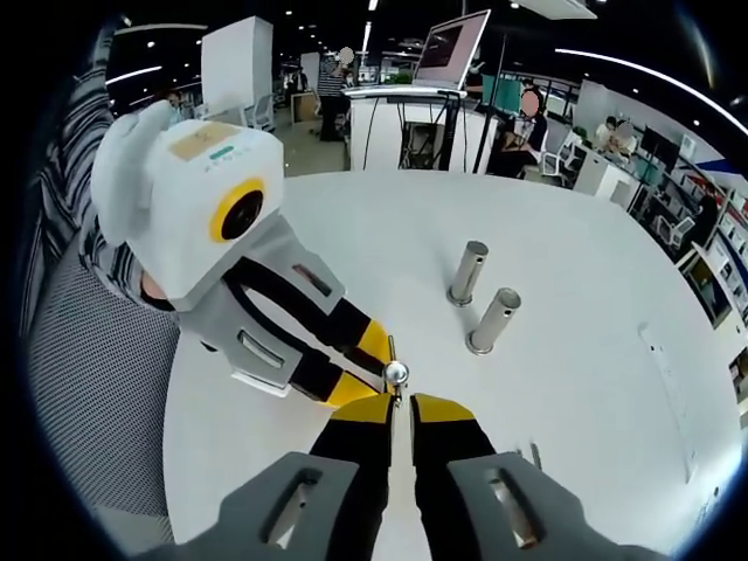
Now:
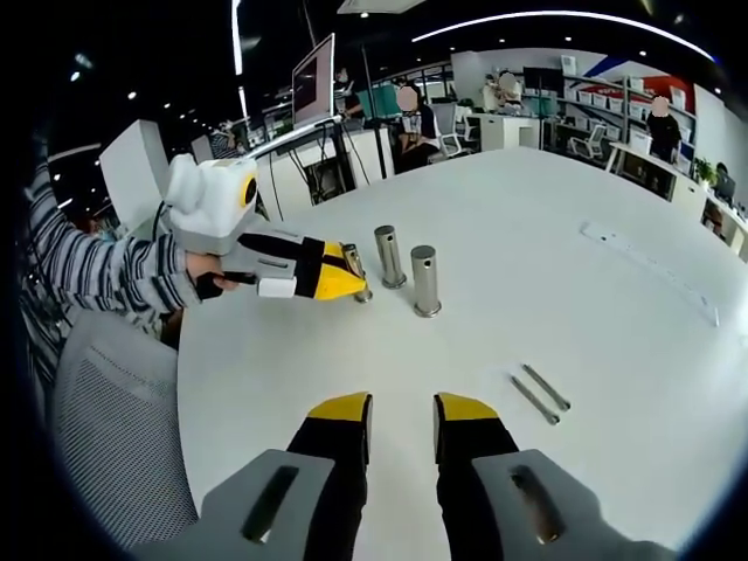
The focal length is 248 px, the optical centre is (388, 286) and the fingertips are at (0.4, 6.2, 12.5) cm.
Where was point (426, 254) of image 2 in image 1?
[510, 301]
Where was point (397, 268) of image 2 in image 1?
[470, 288]
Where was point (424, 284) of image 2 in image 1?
[492, 326]
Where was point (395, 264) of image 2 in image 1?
[469, 283]
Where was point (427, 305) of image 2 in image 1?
[480, 342]
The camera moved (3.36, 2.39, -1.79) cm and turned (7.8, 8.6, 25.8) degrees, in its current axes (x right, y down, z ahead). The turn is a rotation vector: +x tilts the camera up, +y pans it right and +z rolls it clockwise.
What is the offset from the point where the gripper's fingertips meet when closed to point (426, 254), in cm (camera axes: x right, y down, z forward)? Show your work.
Same point in image 1: (510, 301)
Lens distortion: too large to triangulate
Depth ≈ 18.6 cm
Right of the camera = (x − centre x) × depth / focal length = (426 − 388) × 18.6 / 248 = 2.9 cm
Down from the camera = (y − centre y) × depth / focal length = (254 − 286) × 18.6 / 248 = -2.4 cm
From the fingertips = (right, down, depth) − fingertips = (2.9, -2.4, 18.6) − (0.4, 6.2, 12.5) = (2.5, -8.6, 6.1) cm
Would the fingertips close on that exact spot? no
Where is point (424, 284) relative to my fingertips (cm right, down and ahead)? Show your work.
Same point in image 1: (492, 326)
Lens distortion: too large to triangulate
Depth ≈ 20.0 cm
Right of the camera = (x − centre x) × depth / focal length = (424 − 388) × 20.0 / 248 = 2.9 cm
Down from the camera = (y − centre y) × depth / focal length = (284 − 286) × 20.0 / 248 = -0.2 cm
From the fingertips = (right, down, depth) − fingertips = (2.9, -0.2, 20.0) − (0.4, 6.2, 12.5) = (2.5, -6.4, 7.5) cm
Would the fingertips close on that exact spot? no
